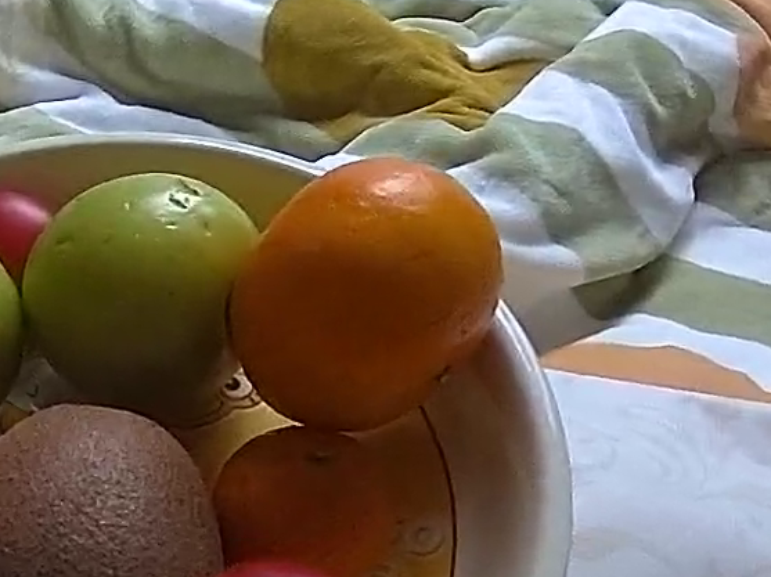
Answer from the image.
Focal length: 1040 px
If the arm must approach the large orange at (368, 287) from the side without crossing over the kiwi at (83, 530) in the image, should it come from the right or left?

Right.

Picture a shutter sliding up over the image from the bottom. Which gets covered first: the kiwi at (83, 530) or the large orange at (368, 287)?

The kiwi.

